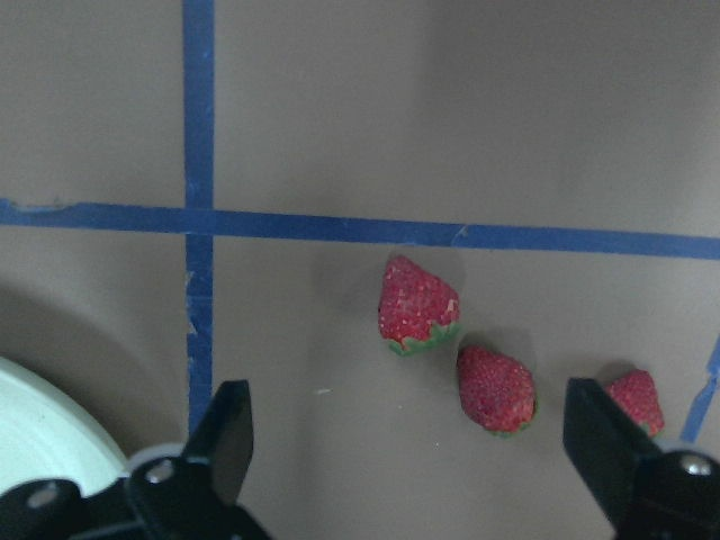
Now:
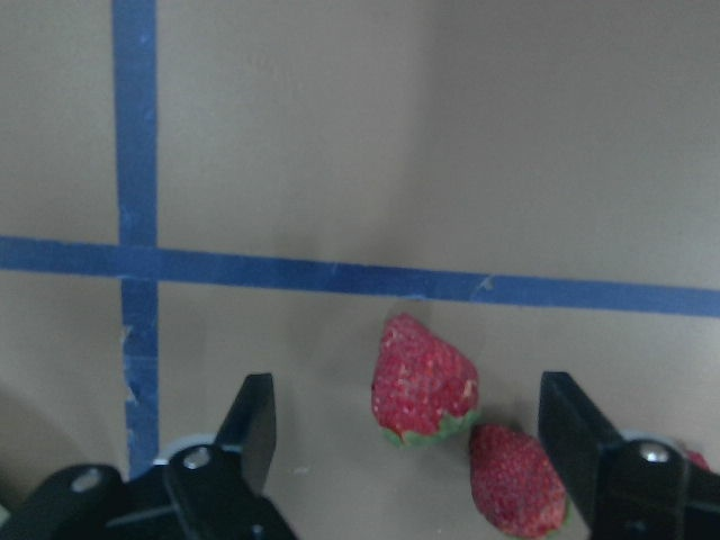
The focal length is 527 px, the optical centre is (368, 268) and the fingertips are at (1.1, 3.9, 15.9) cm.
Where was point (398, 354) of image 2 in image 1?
[397, 283]
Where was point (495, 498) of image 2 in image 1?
[478, 398]
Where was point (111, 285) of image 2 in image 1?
[178, 239]
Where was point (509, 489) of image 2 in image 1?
[488, 391]
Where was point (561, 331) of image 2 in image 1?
[524, 269]
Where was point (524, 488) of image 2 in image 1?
[500, 389]
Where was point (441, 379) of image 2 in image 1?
[430, 298]
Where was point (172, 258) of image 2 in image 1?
[225, 217]
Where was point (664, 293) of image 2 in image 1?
[603, 236]
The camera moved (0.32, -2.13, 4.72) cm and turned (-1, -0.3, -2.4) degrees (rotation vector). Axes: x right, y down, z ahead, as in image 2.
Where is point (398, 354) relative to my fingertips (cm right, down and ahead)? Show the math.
Match in image 1: (397, 283)
Lens distortion: small
Without the rotation = (397, 283) rotated by (1, 0.3, 2.4) degrees = (399, 275)
Shift in y = 275 - 354 = -79 px
Pixels from centre = 275 - 268 = 7 px
Depth = (focal length · move down - pixels from centre · move ahead) / shift = (527 · (-2.13) - 7 · 4.72) / (-79) = (-1122.51 - 33.04) / (-79) = -1155.55 / (-79) = 14.6 cm
Right of the camera = (x - centre x) · depth / focal length = (398 - 368) · 14.6 / 527 = 0.8 cm
Down from the camera = (y - centre y) · depth / focal length = (354 - 268) · 14.6 / 527 = 2.4 cm
Offset = (right, down, depth) - fingertips = (0.8, 2.4, 14.6) - (1.1, 3.9, 15.9) = (-0.3, -1.5, -1.3) cm
Between the fingers? maybe
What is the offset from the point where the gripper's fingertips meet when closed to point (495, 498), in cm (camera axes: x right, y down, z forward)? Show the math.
Match in image 1: (478, 398)
Lens distortion: small
Without the rotation = (478, 398) rotated by (1, 0.3, 2.4) degrees = (475, 393)
Shift in y = 393 - 498 = -105 px
Pixels from centre = 393 - 268 = 125 px
Depth = (focal length · move down - pixels from centre · move ahead) / shift = (527 · (-2.13) - 125 · 4.72) / (-105) = (-1122.51 - 590) / (-105) = -1712.51 / (-105) = 16.3 cm
Right of the camera = (x - centre x) · depth / focal length = (495 - 368) · 16.3 / 527 = 3.9 cm
Down from the camera = (y - centre y) · depth / focal length = (498 - 268) · 16.3 / 527 = 7.1 cm
Offset = (right, down, depth) - fingertips = (3.9, 7.1, 16.3) - (1.1, 3.9, 15.9) = (2.8, 3.2, 0.4) cm
Between the fingers? no
